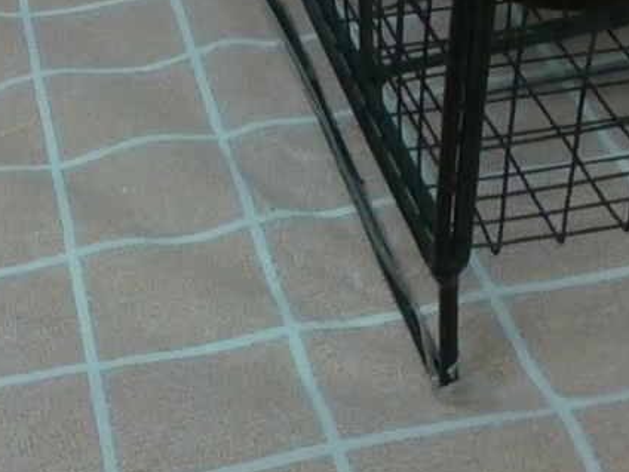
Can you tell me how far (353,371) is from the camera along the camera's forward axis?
322 mm

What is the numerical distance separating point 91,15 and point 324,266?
13.9 centimetres

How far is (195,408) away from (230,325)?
0.092 ft

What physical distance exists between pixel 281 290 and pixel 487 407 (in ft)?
0.196

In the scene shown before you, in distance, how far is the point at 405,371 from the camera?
0.322 metres

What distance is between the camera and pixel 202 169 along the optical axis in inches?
14.84

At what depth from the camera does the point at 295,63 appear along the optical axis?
1.344 feet

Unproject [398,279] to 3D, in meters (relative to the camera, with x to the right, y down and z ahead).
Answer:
(0.020, 0.011, 0.342)

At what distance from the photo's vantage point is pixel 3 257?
0.351m

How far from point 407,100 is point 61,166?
0.099 m

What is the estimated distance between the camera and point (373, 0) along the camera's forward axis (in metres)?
0.337

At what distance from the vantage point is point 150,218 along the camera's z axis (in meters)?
0.362

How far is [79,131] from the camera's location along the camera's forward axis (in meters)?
0.390

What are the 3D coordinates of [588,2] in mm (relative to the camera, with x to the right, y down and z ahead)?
(65, -57, 345)

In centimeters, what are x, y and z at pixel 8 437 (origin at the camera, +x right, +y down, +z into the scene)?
(-7.1, 4.7, 30.7)

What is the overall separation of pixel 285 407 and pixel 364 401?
0.059 feet

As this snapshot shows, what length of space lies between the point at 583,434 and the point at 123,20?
0.205 m

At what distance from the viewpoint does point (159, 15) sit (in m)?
0.432
